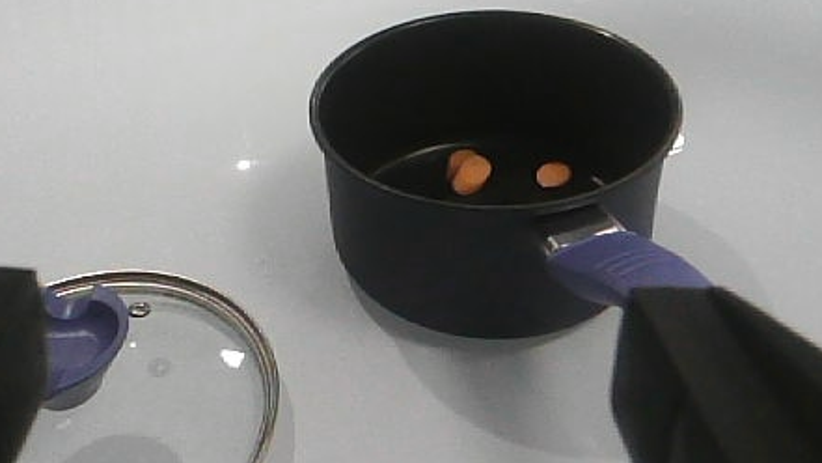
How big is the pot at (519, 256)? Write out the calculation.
Real size ≈ 15.4 cm
Edge pixels: (331, 206), (675, 137)
Size in the image = √((675 - 331)² + (206 - 137)²) = 351 px
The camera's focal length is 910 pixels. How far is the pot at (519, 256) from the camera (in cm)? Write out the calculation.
Distance from the camera = focal length · real size / size in the image = 910 · 15.4 / 351 = 39.9 cm
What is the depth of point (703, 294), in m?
0.099
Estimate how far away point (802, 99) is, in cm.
55.8
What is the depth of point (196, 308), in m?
0.452
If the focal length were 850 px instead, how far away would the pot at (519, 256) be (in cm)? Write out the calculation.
Distance from the camera = focal length · real size / size in the image = 850 · 15.4 / 351 = 37.3 cm
